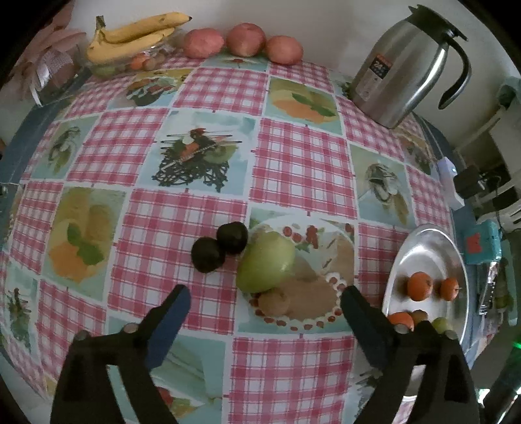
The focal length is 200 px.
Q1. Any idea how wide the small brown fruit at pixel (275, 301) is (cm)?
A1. roughly 2.5 cm

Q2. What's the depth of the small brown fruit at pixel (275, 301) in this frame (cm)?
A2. About 14.8 cm.

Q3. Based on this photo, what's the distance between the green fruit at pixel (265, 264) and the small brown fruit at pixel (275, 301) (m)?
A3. Roughly 0.032 m in a straight line.

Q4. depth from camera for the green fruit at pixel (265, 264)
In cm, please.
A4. 14.3 cm from the camera.

